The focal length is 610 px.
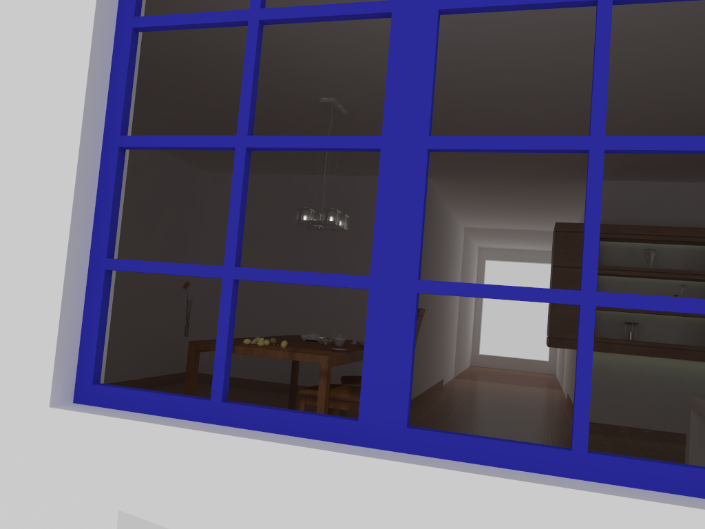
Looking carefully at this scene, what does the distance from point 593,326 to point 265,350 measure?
252 centimetres

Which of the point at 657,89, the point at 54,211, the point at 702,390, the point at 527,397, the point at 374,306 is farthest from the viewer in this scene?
the point at 527,397

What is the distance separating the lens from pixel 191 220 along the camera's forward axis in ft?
23.3

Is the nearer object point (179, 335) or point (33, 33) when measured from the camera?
point (33, 33)

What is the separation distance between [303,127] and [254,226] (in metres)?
2.29

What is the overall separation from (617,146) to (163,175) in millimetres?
5870

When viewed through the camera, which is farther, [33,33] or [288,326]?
[288,326]

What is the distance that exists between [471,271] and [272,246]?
19.0 ft

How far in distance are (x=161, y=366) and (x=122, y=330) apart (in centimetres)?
84

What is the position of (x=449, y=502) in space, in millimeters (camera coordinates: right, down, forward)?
(199, 490, 1258)

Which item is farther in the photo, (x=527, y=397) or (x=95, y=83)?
(x=527, y=397)

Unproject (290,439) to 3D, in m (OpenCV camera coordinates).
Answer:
(-0.14, 0.41, 1.42)

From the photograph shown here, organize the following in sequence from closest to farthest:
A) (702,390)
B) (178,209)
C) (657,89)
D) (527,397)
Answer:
(657,89) → (702,390) → (178,209) → (527,397)

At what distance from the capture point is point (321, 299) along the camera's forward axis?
22.5 feet

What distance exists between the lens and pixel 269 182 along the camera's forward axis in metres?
7.18

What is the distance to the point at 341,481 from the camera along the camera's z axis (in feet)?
4.35

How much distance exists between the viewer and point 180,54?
3.80 metres

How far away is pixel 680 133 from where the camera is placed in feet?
14.8

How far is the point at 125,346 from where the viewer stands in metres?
6.09

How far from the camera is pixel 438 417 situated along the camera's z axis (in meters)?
6.07

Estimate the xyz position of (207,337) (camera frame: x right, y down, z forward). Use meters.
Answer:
(-1.72, 0.87, 7.23)

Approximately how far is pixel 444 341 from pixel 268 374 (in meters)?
2.84

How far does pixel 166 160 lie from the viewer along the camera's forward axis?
6573mm
